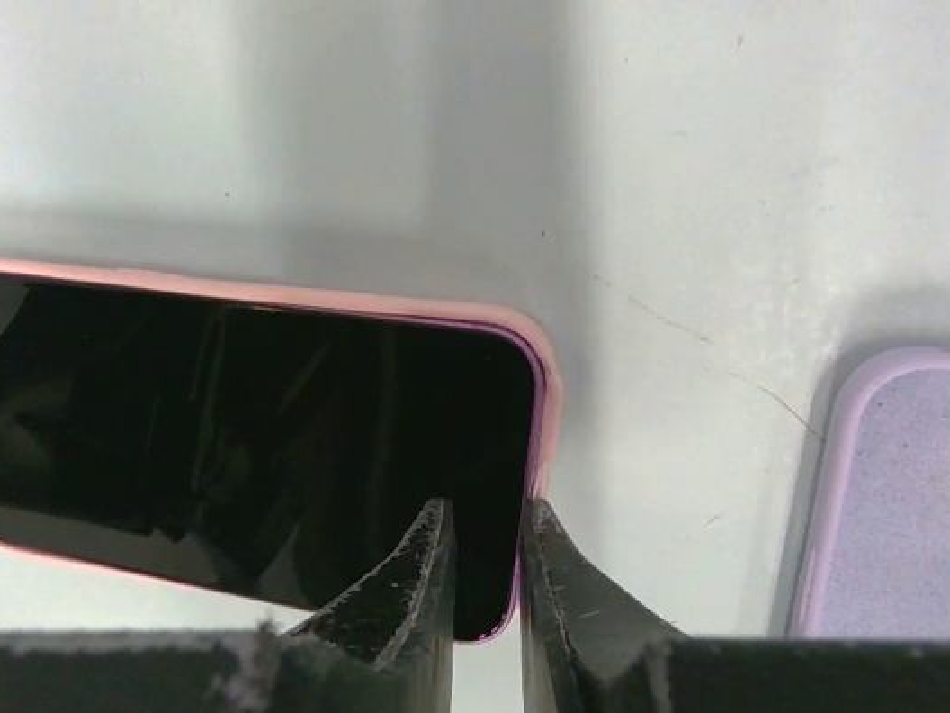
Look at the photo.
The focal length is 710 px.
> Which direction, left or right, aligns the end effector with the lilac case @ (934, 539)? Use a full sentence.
Relative to the gripper, the lilac case @ (934, 539) is on the right.
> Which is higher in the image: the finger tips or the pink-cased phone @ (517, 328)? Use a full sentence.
In the image, the pink-cased phone @ (517, 328) appears higher than the finger tips.
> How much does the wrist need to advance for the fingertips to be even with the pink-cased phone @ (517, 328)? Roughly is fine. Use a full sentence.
The forward distance from the fingertips along the tool axis to the pink-cased phone @ (517, 328) is 1 inch.
